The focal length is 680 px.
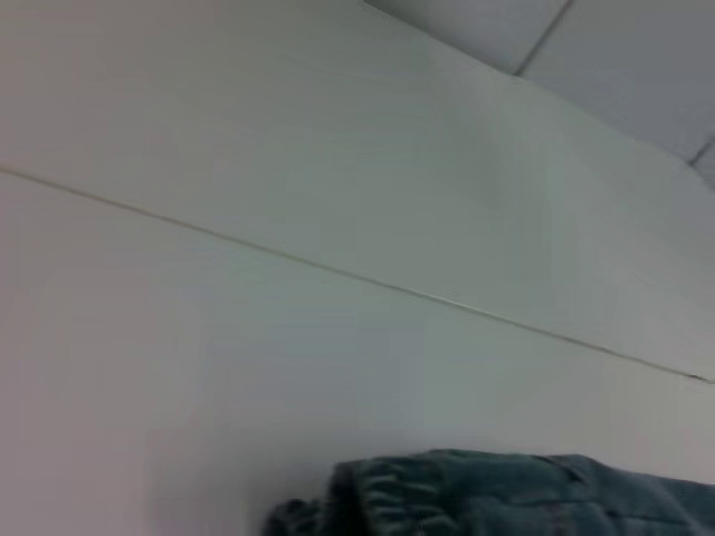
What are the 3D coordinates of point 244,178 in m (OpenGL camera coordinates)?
(-0.063, 0.056, -0.407)

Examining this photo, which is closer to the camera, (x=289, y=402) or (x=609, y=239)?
(x=289, y=402)

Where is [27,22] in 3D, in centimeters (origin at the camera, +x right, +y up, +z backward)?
(-19.4, 15.0, -41.3)

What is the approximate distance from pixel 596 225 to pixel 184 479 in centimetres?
53.4

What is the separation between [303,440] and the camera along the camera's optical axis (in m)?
0.28

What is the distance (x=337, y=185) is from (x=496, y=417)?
18.9 cm

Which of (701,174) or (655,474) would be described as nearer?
(655,474)

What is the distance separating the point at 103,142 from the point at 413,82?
42.9 cm

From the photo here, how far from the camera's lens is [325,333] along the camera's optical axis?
33.8cm

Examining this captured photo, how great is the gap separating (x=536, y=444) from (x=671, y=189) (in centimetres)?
71.5

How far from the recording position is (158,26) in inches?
19.71

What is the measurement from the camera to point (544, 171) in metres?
0.72

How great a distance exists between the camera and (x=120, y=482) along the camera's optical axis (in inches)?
9.05

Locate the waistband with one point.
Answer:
[391,493]

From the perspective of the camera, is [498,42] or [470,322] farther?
[498,42]

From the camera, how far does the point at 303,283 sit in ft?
1.18

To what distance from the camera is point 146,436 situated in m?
0.25

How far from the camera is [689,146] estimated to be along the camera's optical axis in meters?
1.10
